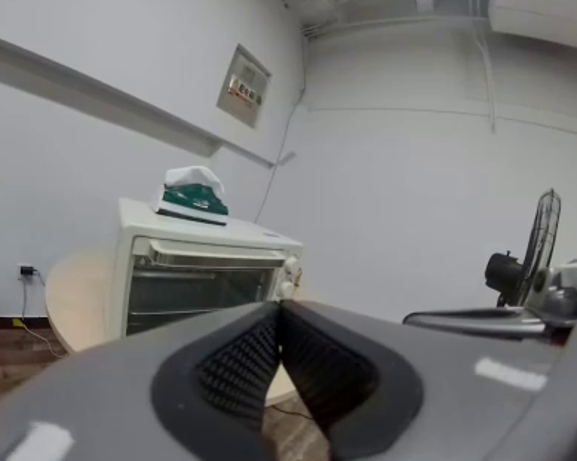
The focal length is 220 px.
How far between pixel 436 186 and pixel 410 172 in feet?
0.724

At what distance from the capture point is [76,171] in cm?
84.5

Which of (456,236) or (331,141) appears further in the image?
(331,141)

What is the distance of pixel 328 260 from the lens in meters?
1.839

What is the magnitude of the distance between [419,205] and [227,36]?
1.867 meters

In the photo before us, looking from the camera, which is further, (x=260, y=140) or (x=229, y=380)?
(x=260, y=140)

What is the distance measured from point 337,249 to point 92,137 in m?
1.828

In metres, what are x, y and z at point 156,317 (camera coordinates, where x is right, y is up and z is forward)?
(-0.258, -0.183, 0.397)

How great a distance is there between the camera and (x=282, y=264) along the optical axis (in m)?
0.512

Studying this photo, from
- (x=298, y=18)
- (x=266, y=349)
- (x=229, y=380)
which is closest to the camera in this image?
(x=229, y=380)

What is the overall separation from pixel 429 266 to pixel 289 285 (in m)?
1.367

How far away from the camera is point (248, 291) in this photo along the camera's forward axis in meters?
0.587

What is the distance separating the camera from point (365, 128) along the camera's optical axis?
172.4 cm

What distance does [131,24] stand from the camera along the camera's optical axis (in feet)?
2.255

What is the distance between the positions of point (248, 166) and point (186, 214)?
4.864 feet

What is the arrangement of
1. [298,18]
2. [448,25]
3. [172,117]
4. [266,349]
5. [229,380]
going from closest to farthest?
[229,380]
[266,349]
[172,117]
[448,25]
[298,18]

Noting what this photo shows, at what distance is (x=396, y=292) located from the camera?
158.8 centimetres

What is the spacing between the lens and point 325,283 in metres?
1.842

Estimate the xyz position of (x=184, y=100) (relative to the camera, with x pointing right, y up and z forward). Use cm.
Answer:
(-63.4, 78.8, 112.6)

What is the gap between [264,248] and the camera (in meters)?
0.491

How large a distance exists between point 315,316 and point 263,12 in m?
2.261

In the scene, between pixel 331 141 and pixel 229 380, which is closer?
pixel 229 380

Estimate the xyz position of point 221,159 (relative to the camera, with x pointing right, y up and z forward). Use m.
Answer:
(-0.503, 0.532, 1.570)
